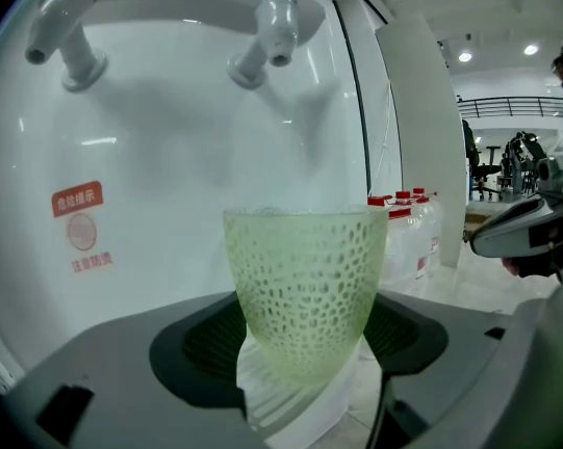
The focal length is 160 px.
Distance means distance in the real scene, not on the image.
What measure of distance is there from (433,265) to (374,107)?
115.6cm

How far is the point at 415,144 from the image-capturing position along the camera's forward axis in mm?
705

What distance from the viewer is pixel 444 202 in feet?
2.10

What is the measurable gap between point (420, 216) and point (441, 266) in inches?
22.37

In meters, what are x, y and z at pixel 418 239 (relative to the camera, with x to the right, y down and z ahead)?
(0.536, 0.070, 0.484)

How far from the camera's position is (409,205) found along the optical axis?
503mm

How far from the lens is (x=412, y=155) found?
29.17 inches

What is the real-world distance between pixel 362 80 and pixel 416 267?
53.93 inches

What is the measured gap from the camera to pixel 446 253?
2.206 ft

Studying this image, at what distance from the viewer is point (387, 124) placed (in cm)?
81.2

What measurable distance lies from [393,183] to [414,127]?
40.9 centimetres

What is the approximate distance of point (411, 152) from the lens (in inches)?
29.18

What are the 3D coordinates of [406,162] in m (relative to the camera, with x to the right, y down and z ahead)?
(0.813, -0.401, 0.791)

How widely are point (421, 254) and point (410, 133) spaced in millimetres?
786

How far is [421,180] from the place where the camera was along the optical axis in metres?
0.73

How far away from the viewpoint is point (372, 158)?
3.266ft

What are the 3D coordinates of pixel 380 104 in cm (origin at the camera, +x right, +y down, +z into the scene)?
(69.0, -86.4, 80.4)
